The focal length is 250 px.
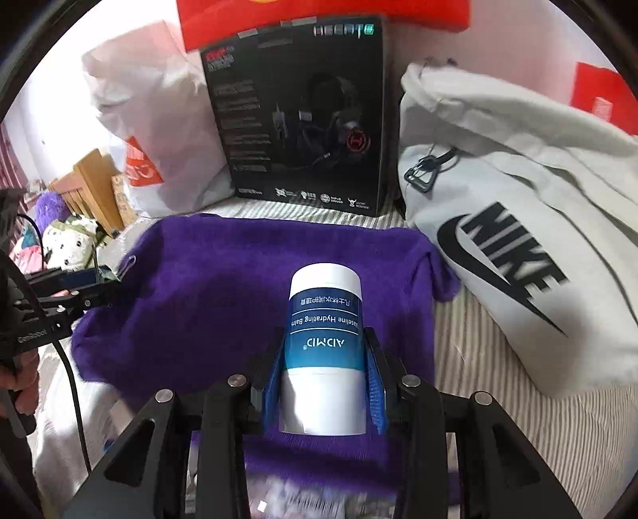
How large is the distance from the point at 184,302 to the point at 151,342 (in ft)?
0.186

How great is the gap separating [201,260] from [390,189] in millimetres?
241

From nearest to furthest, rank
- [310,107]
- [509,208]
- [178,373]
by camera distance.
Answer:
[509,208] → [178,373] → [310,107]

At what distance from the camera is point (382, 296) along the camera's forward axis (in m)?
0.210

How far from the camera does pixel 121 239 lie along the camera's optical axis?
32.3cm

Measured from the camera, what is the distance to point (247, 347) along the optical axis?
190mm

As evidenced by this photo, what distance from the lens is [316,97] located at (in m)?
0.197

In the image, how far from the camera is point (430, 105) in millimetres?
142

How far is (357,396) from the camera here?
0.279 feet

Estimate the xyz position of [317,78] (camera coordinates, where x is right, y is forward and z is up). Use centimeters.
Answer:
(-0.7, 18.0, 18.4)

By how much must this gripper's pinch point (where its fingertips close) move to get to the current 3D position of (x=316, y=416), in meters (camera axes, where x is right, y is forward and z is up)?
(-0.004, -0.052, -0.015)

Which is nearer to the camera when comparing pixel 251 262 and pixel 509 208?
pixel 509 208

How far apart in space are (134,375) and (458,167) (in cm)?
36.1

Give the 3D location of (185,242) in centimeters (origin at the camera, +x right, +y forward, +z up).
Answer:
(-17.4, 26.9, 3.6)

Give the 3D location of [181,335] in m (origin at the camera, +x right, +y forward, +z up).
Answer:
(-0.136, 0.199, -0.061)

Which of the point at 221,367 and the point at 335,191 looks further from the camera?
the point at 335,191

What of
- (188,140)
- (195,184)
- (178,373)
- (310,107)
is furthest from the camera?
(195,184)

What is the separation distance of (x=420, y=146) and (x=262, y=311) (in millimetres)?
223

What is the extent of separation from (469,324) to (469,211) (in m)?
0.099

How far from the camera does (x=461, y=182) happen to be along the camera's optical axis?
6.93 inches

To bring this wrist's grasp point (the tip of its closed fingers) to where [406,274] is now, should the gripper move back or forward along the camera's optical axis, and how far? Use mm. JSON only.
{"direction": "forward", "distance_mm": 74}

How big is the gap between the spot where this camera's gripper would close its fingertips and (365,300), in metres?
0.089

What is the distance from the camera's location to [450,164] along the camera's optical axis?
187mm

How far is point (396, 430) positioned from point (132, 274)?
11.87 inches

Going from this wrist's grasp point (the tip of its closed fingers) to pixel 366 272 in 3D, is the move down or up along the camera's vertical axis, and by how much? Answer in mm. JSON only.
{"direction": "up", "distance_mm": 35}

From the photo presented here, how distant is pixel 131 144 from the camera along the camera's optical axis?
0.198 metres
